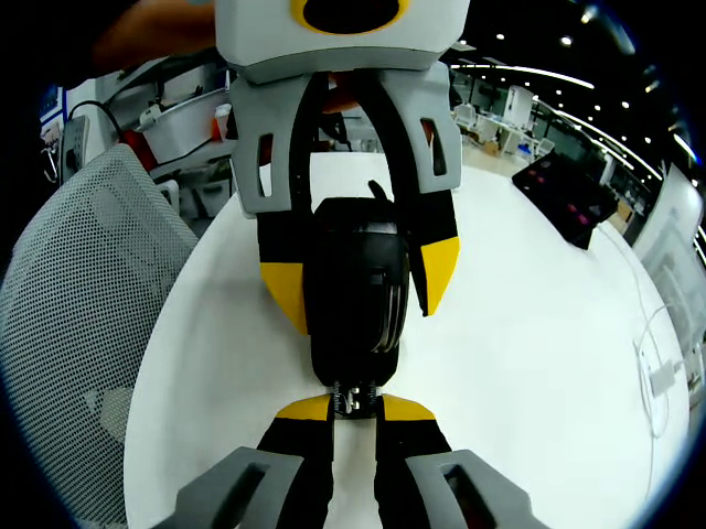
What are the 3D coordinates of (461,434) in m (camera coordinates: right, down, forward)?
(0.063, 0.093, 0.107)

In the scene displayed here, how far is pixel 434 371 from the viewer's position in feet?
0.444

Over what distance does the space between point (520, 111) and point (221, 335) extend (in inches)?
198.15

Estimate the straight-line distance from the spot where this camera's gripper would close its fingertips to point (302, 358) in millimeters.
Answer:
43

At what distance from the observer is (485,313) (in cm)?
16.3

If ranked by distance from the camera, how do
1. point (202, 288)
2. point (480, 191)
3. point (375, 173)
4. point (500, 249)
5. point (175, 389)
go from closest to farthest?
point (175, 389)
point (202, 288)
point (500, 249)
point (480, 191)
point (375, 173)

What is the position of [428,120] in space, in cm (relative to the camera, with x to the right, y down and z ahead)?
(3.0, -6.6, 7.8)

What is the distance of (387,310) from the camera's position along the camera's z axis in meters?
0.091

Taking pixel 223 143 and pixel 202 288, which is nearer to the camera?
pixel 202 288

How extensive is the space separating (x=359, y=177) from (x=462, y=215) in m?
0.180

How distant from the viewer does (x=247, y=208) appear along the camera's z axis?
0.308 feet

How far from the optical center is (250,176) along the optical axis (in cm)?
8.8

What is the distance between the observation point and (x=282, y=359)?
13.8cm

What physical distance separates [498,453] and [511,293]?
0.136 meters

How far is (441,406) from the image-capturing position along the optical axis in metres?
0.121

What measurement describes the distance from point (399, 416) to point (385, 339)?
33 millimetres

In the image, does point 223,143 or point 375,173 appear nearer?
point 375,173

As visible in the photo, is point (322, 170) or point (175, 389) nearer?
point (175, 389)

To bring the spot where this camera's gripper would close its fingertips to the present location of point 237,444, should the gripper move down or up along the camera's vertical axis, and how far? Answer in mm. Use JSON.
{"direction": "down", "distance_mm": 35}

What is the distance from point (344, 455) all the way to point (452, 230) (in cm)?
13.1

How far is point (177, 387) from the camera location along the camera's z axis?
0.115 meters

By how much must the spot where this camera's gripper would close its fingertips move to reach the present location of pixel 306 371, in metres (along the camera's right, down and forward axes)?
(-0.035, -0.005, 0.009)

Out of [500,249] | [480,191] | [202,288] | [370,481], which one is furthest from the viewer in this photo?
[480,191]

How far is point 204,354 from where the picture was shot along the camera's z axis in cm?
13.4

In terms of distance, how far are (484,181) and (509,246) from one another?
19.3 cm

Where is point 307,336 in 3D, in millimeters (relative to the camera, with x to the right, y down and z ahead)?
(-33, 38, 152)

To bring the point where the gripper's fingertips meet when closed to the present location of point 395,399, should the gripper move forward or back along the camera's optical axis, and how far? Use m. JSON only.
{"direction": "back", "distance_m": 0.030}
